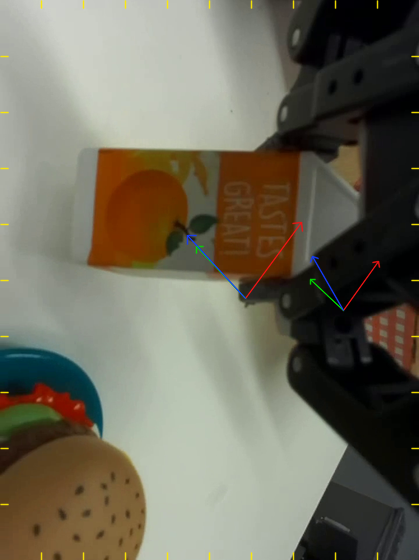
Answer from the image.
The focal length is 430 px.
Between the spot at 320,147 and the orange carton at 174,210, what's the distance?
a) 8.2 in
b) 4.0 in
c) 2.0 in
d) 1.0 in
c)
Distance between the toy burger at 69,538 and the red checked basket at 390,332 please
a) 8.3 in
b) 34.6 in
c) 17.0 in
a)
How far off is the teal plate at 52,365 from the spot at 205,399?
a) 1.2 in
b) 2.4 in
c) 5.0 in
c)
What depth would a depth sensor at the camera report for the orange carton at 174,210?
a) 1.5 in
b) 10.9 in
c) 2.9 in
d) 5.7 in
d)
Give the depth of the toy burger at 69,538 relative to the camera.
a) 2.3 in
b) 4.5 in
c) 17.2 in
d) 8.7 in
b)
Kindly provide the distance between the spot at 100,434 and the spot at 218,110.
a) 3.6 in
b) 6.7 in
b)
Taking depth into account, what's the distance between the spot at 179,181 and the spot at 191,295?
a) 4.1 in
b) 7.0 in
a)
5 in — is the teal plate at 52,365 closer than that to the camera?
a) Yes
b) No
b)
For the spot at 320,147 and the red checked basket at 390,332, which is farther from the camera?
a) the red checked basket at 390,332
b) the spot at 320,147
a)
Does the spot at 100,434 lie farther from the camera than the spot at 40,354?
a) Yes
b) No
a)
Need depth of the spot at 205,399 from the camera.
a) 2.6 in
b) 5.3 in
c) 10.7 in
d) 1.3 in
c)
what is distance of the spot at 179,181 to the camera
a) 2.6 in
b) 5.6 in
b)
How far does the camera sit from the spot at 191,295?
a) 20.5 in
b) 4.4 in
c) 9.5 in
c)
